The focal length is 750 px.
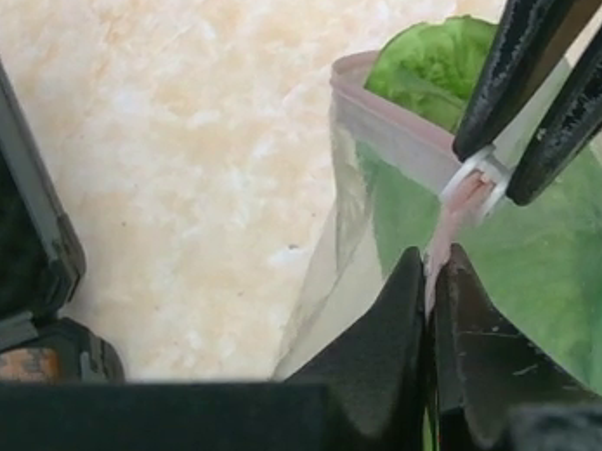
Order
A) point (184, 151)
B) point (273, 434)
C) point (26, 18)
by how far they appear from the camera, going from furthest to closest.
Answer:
point (26, 18)
point (184, 151)
point (273, 434)

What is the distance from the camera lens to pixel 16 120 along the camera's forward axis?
46.5 cm

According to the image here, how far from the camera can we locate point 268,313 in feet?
1.588

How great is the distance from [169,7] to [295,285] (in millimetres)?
286

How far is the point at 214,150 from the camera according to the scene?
1.820 ft

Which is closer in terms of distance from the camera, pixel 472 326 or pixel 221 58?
pixel 472 326

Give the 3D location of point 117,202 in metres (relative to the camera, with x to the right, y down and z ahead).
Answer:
(-0.125, -0.018, 0.555)

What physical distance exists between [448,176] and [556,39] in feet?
0.130

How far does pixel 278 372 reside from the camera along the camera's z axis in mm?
462

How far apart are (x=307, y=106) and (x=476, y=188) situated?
1.381 ft

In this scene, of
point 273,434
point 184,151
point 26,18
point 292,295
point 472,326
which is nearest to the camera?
point 273,434

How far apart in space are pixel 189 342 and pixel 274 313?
55 mm

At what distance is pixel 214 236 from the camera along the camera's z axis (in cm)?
52.0

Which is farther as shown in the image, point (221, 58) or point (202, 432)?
point (221, 58)

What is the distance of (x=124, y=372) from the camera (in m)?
0.491

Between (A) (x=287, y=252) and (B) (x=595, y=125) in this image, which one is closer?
(B) (x=595, y=125)

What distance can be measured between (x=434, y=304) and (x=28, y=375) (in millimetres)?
358

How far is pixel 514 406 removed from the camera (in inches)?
2.88

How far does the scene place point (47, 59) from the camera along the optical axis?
0.642 m

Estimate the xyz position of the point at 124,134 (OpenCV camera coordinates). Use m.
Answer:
(-0.128, -0.069, 0.583)

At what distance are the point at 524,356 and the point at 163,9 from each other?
0.599 metres

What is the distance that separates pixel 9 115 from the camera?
46.2 cm

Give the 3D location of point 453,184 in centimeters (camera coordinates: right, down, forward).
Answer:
(2.9, -0.8, 14.0)
